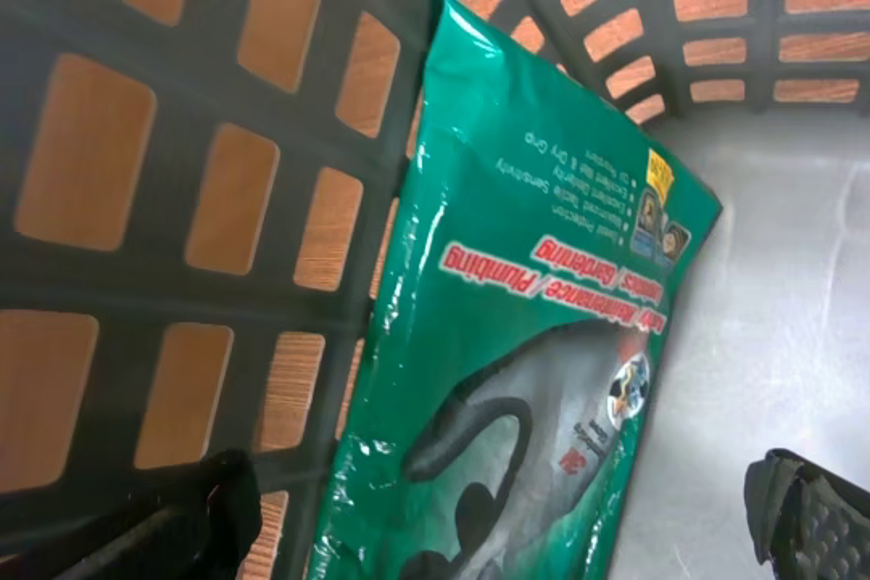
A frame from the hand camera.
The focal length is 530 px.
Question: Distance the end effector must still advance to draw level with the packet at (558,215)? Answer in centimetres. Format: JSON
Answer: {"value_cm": 6.3}

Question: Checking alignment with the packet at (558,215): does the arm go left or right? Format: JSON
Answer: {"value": "right"}

